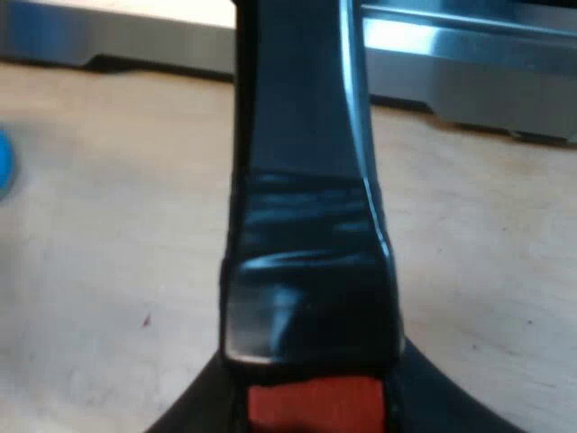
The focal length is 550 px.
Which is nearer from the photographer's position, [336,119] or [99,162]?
[336,119]

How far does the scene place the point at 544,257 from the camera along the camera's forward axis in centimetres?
25.2

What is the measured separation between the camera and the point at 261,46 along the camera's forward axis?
86mm

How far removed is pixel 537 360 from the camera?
0.24m

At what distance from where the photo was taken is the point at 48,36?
252mm

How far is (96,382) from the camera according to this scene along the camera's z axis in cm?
24.3

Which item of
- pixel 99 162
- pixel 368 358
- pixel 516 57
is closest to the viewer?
pixel 368 358

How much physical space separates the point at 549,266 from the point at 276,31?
20.7 cm

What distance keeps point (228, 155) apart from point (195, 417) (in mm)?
208

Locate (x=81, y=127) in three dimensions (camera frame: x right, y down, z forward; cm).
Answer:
(-10.7, -4.9, 27.8)

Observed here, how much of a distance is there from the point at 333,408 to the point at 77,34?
0.746ft

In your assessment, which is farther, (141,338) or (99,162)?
(99,162)

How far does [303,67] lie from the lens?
0.280 ft

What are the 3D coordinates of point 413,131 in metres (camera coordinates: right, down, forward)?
(0.057, -0.047, 0.271)

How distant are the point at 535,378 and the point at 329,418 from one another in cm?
19.2

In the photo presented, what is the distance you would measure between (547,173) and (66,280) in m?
0.23

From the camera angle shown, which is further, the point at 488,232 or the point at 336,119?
the point at 488,232

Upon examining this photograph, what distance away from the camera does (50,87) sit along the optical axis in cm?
28.4

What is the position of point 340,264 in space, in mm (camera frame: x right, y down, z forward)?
(6, 6, 79)

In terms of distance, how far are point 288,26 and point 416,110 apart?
0.645 feet

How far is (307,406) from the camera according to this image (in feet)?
0.25

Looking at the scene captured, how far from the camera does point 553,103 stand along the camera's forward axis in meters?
0.23

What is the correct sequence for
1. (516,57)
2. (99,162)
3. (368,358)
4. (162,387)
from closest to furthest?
(368,358) → (516,57) → (162,387) → (99,162)
